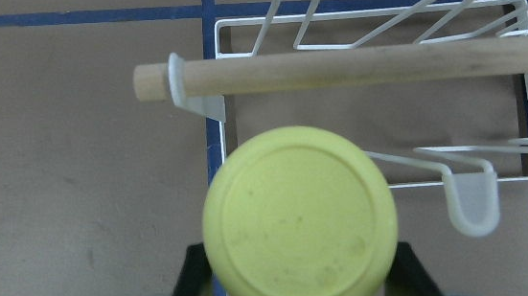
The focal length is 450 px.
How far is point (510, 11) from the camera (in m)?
0.333
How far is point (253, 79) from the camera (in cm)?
15.9
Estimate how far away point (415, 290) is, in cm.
12.1
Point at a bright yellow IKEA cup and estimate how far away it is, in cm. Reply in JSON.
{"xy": [299, 215], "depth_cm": 13.6}
